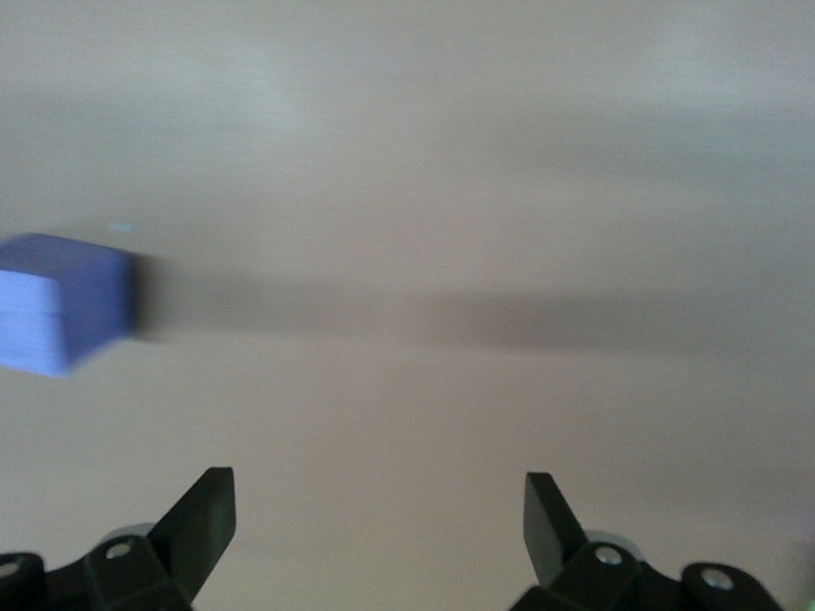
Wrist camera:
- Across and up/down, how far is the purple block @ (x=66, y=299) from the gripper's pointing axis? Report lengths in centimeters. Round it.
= left 18 / up 6
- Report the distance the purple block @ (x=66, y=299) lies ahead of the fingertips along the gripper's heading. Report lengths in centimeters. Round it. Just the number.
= 10
